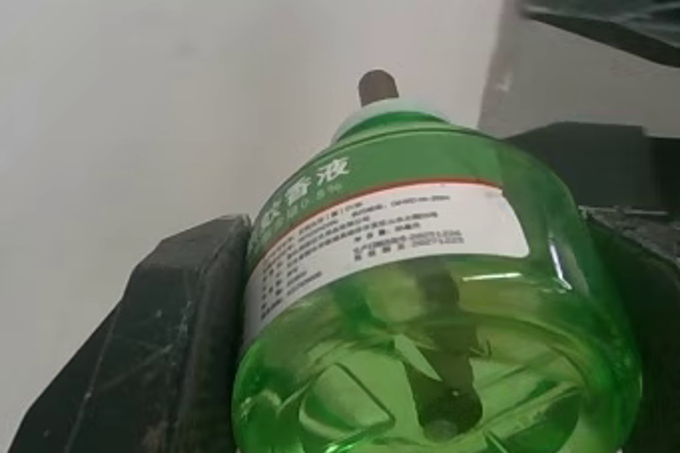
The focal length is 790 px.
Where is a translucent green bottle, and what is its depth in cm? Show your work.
Pixel: (437, 382)
Edges: (246, 300), (630, 341)
Apparent span = sqrt((630 - 246)**2 + (341 - 300)**2) = 386 px
Actual span ~ 3.8 cm
Distance = focal length * actual span / apparent span = 790 * 3.8 / 386 = 7.8 cm
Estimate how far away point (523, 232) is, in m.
0.075
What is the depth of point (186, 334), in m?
0.069
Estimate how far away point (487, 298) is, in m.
0.071
